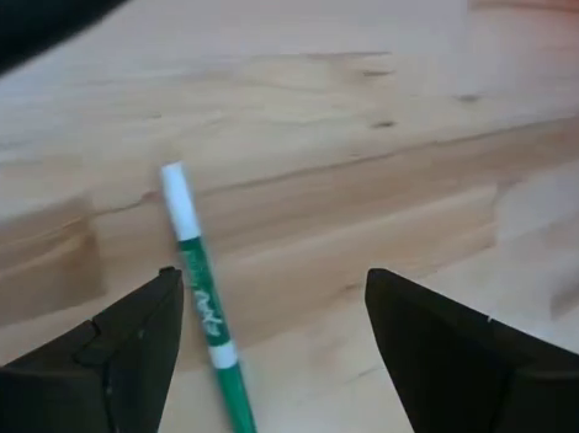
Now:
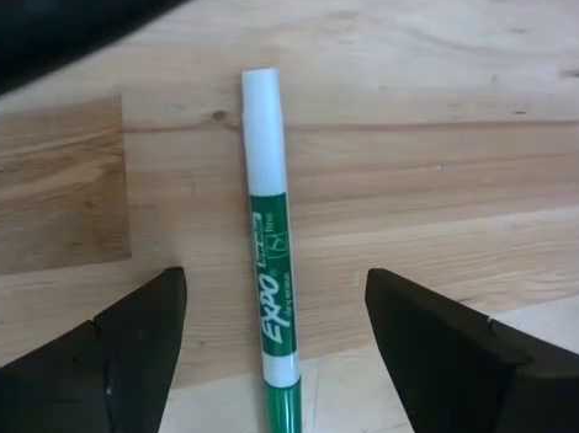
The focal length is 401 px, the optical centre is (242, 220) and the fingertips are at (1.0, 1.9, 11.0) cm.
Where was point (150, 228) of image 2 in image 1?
[115, 273]
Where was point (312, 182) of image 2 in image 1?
[215, 226]
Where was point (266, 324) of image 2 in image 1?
[206, 324]
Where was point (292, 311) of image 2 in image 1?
[222, 312]
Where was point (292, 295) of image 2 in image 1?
[219, 301]
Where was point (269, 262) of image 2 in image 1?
[199, 281]
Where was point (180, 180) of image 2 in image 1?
[132, 239]
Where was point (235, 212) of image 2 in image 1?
[169, 253]
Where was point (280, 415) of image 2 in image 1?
[226, 388]
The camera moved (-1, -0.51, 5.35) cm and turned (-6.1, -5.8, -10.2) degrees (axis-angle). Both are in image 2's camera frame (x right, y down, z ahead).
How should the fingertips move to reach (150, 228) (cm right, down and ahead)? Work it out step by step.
Match in image 1: (115, 273)
Lens distortion: small
With the camera's turn undone = (115, 273) rotated by (6.1, 5.8, 10.2) degrees = (155, 210)
Disparity in y = 210 - 228 = -18 px
Pixels from centre = 210 - 220 = -10 px
Depth = (focal length · move down - pixels from centre · move ahead) / disparity = (401 · (-0.51) - (-10) · 5.35) / (-18) = (-204.51 - (-53.5)) / (-18) = -151.01 / (-18) = 8.4 cm
Right of the camera = (x - centre x) · depth / focal length = (150 - 242) · 8.4 / 401 = -1.9 cm
Down from the camera = (y - centre y) · depth / focal length = (228 - 220) · 8.4 / 401 = 0.2 cm
Offset = (right, down, depth) - fingertips = (-1.9, 0.2, 8.4) - (1.0, 1.9, 11.0) = (-2.9, -1.7, -2.6) cm
Between the fingers? no
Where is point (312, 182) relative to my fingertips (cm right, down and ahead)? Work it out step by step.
Match in image 1: (215, 226)
Lens distortion: small
With the camera's turn undone = (215, 226) rotated by (6.1, 5.8, 10.2) degrees = (259, 182)
Disparity in x = 259 - 312 = -53 px
Pixels from centre = 259 - 242 = 17 px
Depth = (focal length · move right - pixels from centre · move ahead) / disparity = (401 · (-1) - 17 · 5.35) / (-53) = (-401 - 90.95) / (-53) = -491.95 / (-53) = 9.3 cm
Right of the camera = (x - centre x) · depth / focal length = (312 - 242) · 9.3 / 401 = 1.6 cm
Down from the camera = (y - centre y) · depth / focal length = (182 - 220) · 9.3 / 401 = -0.9 cm
Offset = (right, down, depth) - fingertips = (1.6, -0.9, 9.3) - (1.0, 1.9, 11.0) = (0.6, -2.8, -1.7) cm
Between the fingers? no
